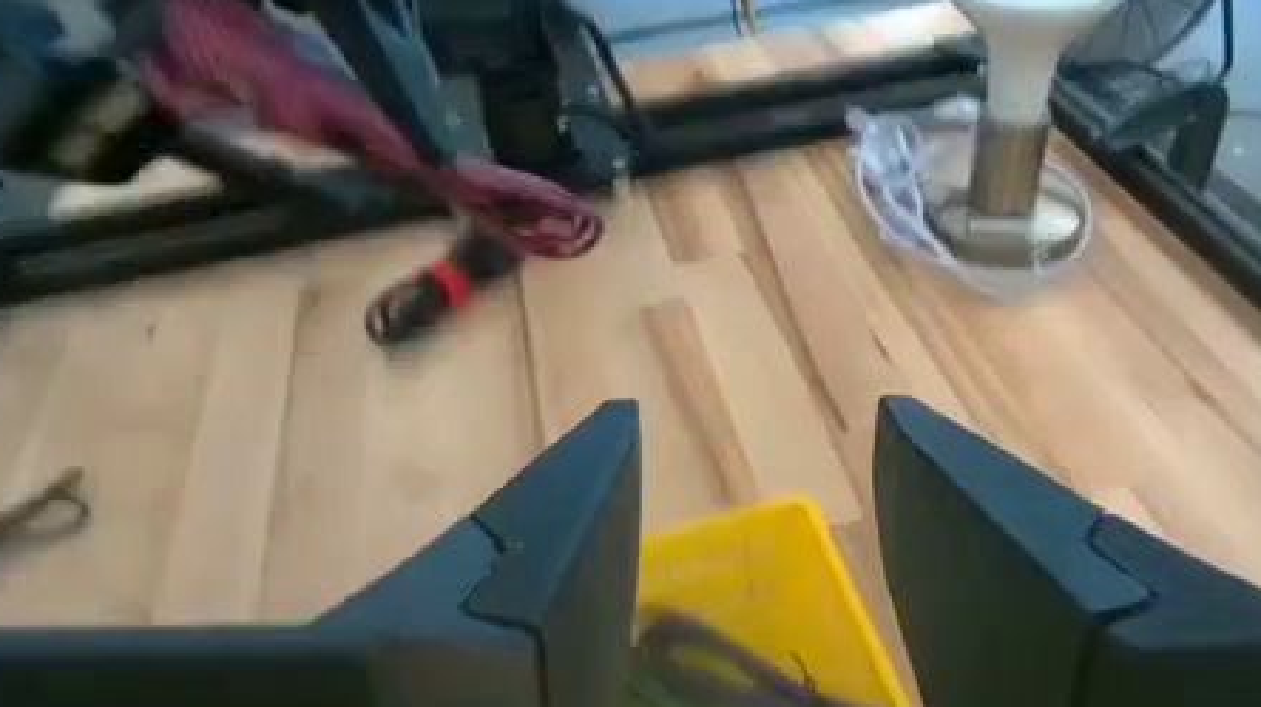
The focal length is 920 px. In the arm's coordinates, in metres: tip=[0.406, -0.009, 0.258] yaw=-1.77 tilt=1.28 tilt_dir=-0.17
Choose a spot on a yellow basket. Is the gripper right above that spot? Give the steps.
Yellow basket: at (745, 569)
Where the gripper would land: below the picture
Gap right in the picture ~ -0.005 m
Gap up in the picture ~ 0.143 m
Picture right, in the arm's axes = (cos(yaw), sin(yaw)) = (cos(-1.77), sin(-1.77)) = (-0.198, -0.980)
Picture up, in the arm's axes = (-sin(yaw), cos(yaw)) = (0.980, -0.198)
Move = gap right * picture right + gap up * picture up = -0.005 * (-0.198, -0.980) + 0.143 * (0.980, -0.198) = (0.141, -0.023) m
Target = tip + move = (0.406, -0.009) + (0.141, -0.023) = (0.547, -0.032) m
Distance to move = sqrt(0.141**2 + (-0.023)**2) = 0.143 m
Lined up (within 0.02 m)? 0.143 >= 0.02, so no
